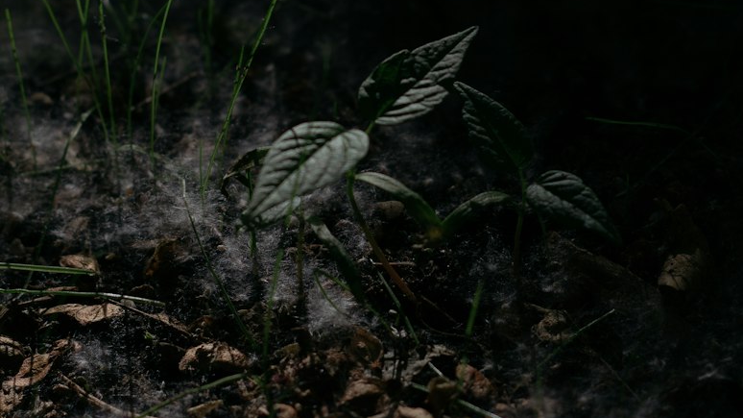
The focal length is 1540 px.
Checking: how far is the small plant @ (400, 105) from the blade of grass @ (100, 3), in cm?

14.9 centimeters

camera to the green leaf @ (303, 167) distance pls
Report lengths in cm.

52.5 centimeters

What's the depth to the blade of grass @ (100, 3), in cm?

62.5 centimeters

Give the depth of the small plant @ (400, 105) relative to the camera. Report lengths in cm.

55.5 centimeters

